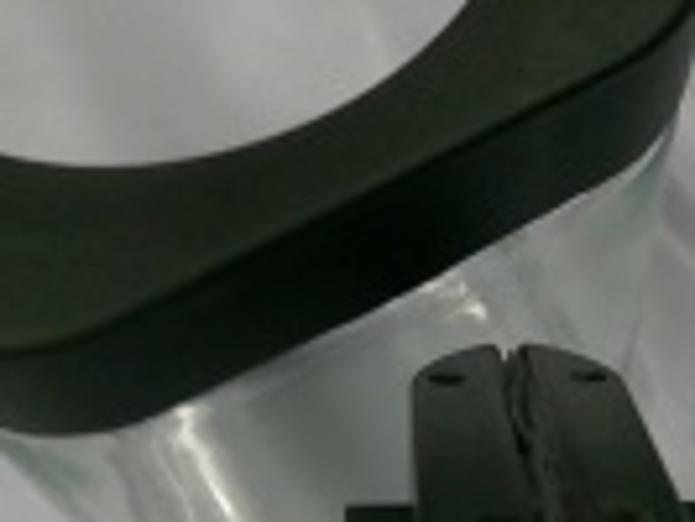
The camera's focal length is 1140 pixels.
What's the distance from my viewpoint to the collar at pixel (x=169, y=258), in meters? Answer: The camera is 0.081 meters from the collar at pixel (x=169, y=258).
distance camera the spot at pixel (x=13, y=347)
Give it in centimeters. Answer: The spot at pixel (x=13, y=347) sits about 7.8 centimeters away.
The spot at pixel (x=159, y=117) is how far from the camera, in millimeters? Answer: Estimated at 190 millimeters.
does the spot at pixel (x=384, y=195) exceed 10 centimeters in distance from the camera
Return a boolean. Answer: false
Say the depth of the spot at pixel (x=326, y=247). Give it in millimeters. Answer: Close to 83 millimeters.
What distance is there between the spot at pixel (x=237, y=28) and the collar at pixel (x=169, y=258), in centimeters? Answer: About 12.4 centimeters apart.
